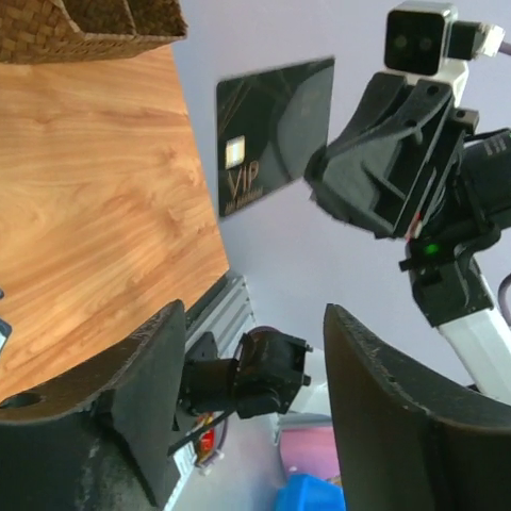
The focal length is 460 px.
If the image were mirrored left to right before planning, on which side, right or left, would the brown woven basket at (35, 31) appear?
Right

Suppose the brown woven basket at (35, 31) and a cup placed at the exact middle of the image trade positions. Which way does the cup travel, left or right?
Left

